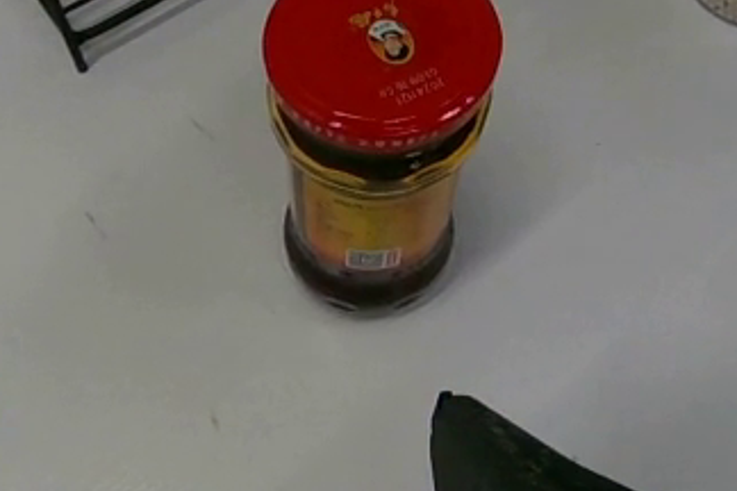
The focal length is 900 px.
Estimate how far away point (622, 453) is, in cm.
32.7
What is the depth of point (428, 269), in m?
0.335
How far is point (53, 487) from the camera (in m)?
0.342
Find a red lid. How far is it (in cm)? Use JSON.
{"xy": [383, 39], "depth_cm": 24.4}
